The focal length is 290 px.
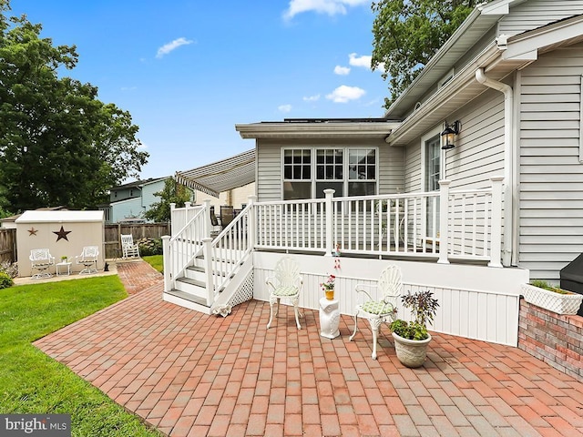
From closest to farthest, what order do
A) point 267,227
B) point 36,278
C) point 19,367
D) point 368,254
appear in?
point 19,367
point 368,254
point 267,227
point 36,278

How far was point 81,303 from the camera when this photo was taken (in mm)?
6426

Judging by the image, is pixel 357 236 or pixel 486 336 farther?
pixel 357 236

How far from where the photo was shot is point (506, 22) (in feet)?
19.2

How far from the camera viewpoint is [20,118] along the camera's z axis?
15656 mm

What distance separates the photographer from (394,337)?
3480 millimetres

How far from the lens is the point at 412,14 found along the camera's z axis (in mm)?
17062

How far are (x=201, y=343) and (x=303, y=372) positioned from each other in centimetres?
169

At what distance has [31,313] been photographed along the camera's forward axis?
5.79m

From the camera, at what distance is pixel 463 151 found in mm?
5379

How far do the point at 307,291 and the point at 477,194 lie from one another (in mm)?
3235

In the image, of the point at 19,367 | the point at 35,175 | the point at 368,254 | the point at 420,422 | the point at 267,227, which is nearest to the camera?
the point at 420,422

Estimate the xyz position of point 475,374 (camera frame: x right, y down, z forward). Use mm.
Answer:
(2069, 1753, 3246)

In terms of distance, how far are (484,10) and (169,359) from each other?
822 centimetres

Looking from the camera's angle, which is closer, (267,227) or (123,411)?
(123,411)

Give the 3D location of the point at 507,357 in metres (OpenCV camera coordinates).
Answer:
(2.71, 1.74, 3.62)

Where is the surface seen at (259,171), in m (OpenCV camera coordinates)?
(-0.88, -1.27, 7.85)

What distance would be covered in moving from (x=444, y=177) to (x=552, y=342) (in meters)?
3.50

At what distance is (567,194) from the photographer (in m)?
3.99

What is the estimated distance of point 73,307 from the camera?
617cm

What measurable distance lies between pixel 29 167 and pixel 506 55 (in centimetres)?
2223

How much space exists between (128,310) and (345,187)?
5853 mm

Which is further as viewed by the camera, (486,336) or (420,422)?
(486,336)
